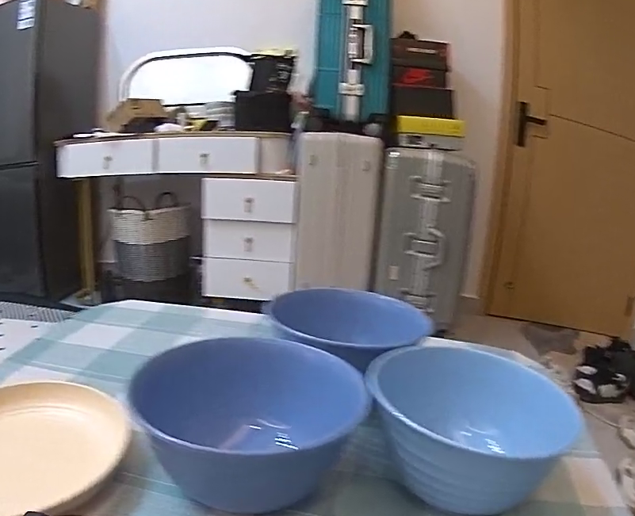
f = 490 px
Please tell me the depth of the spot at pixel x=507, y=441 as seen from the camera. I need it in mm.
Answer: 396mm.
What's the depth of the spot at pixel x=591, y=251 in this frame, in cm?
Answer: 231.8cm.
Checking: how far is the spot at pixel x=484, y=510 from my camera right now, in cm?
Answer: 30.9cm.
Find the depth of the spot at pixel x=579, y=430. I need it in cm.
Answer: 31.7cm.
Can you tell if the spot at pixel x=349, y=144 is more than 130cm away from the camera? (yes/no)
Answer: Yes.
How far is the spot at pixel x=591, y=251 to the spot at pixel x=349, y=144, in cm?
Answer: 145.1cm.
